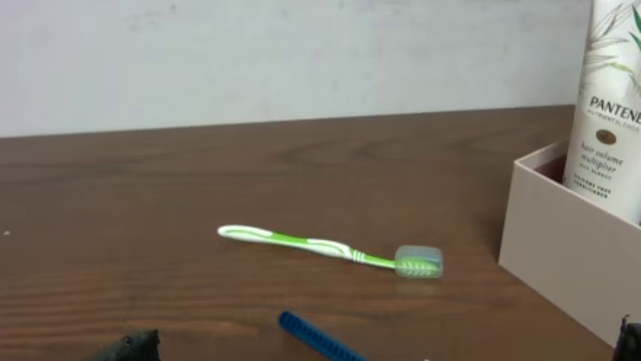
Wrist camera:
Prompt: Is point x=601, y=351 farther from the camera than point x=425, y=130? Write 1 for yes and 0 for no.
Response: 0

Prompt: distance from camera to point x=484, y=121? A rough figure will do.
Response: 23 inches

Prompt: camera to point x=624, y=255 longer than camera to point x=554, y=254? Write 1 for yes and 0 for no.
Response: 0

